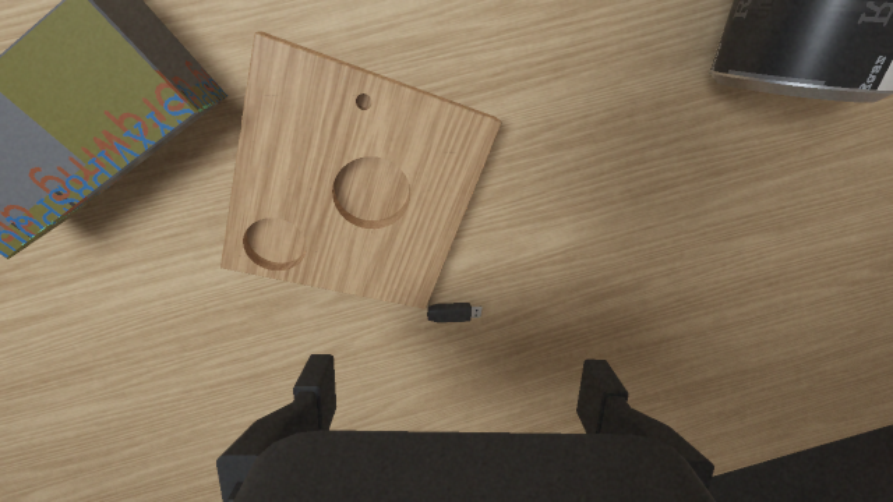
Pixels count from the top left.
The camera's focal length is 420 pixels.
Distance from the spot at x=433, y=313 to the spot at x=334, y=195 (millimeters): 89 millimeters
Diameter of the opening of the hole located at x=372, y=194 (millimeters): 37 millimeters
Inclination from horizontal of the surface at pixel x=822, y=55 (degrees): 39°
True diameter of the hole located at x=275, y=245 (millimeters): 29 millimeters
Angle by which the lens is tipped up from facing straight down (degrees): 31°
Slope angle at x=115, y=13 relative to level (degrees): 89°
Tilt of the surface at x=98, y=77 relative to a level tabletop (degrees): 0°
